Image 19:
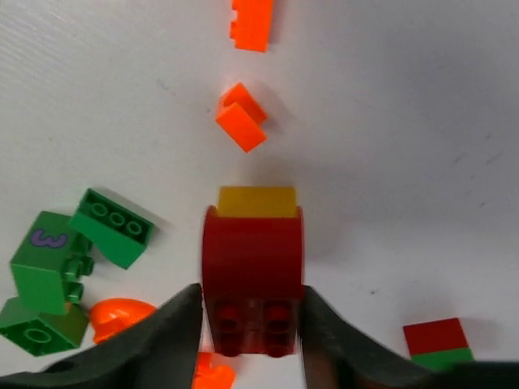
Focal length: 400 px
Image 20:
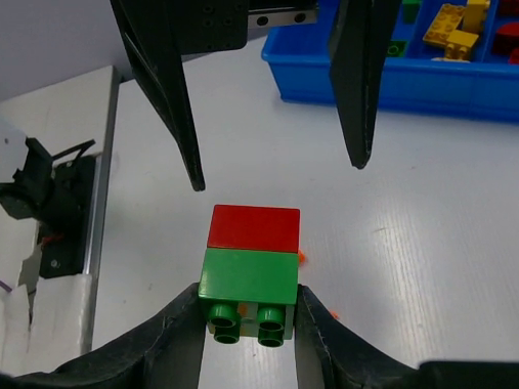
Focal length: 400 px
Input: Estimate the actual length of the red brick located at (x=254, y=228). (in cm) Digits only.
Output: 3.1
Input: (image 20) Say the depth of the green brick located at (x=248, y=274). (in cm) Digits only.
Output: 13.0
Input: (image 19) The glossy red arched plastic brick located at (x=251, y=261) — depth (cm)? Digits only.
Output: 12.2
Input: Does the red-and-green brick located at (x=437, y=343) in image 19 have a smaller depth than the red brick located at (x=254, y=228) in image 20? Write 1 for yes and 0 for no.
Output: 0
